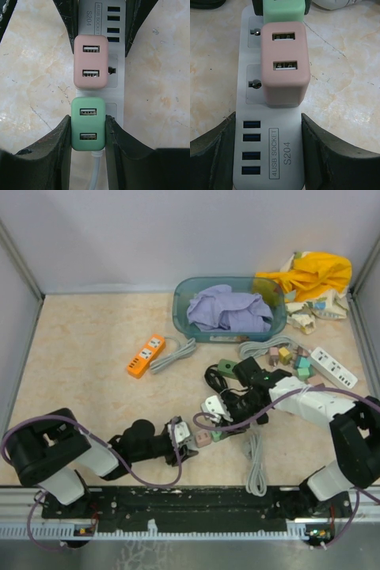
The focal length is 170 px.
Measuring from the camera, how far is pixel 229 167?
10.6 cm

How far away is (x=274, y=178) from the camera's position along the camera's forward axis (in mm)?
112

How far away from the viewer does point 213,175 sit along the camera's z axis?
0.242ft

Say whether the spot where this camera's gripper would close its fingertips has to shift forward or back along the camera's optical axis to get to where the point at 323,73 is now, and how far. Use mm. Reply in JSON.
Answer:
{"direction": "forward", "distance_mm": 25}

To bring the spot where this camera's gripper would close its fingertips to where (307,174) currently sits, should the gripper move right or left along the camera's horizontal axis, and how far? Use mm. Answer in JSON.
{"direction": "right", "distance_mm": 29}

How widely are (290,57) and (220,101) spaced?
0.317 ft

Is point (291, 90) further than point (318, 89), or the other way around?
point (318, 89)

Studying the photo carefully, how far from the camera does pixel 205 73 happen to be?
165 mm

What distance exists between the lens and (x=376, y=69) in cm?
17.8

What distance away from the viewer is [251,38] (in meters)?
0.143

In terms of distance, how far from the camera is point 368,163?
4.9cm

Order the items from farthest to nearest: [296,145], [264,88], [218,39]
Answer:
[218,39], [296,145], [264,88]

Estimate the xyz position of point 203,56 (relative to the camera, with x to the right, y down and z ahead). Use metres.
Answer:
(-0.085, -0.040, 0.171)

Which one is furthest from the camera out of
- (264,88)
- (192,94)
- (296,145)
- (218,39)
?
(218,39)

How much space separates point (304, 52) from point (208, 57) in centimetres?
12.2

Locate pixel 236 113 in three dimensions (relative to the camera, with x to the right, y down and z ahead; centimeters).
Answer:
(-3.6, 1.4, 12.4)

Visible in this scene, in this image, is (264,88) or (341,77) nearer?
(264,88)

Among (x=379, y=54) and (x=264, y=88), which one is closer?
(x=264, y=88)

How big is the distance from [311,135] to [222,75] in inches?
4.27

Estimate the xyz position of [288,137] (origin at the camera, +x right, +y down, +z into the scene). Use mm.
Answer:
(2, 30, 120)

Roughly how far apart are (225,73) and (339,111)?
0.380 feet

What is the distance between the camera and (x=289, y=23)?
96mm

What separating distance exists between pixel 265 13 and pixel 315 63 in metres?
0.086

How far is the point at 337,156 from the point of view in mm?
69

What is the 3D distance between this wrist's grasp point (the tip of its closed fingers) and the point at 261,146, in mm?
35

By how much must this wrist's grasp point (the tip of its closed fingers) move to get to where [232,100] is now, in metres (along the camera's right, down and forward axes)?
(-0.036, -0.014, 0.010)

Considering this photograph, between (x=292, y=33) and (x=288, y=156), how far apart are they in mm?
79
